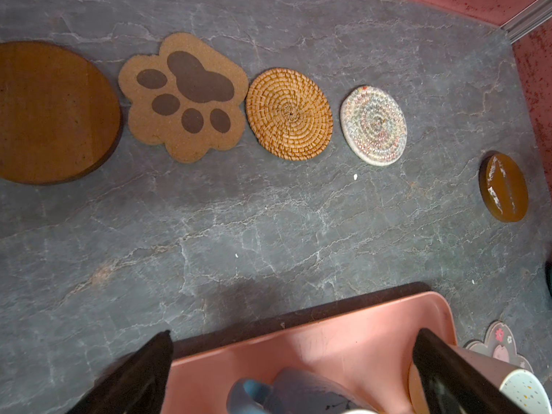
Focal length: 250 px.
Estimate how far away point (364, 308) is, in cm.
27.3
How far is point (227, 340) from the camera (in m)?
0.227
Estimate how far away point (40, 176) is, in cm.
18.8
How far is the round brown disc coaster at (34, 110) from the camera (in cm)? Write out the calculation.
Physical span ≈ 11.0 cm
Opposite edges: (33, 41), (33, 183)
Span in the image = 183 − 41 = 142 px
Distance from the camera = focal length × physical span / span in the image = 250 × 11.0 / 142 = 19.4 cm
